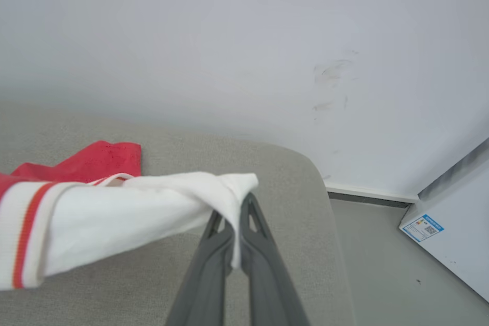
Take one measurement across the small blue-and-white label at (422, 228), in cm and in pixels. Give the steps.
Actual span: about 9.2 cm
Endpoints: (410, 235), (435, 222)
Apparent span = sqrt((435 - 410)^2 + (235 - 222)^2) = 28 px
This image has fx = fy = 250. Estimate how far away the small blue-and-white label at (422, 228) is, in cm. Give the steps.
Depth = focal length * actual span / apparent span = 250 * 9.2 / 28 = 82.1 cm
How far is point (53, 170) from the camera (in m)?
0.377
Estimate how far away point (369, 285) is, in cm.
77.3
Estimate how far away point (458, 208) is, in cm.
72.3
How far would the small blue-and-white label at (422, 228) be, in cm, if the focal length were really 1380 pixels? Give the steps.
Depth = focal length * actual span / apparent span = 1380 * 9.2 / 28 = 453.4 cm
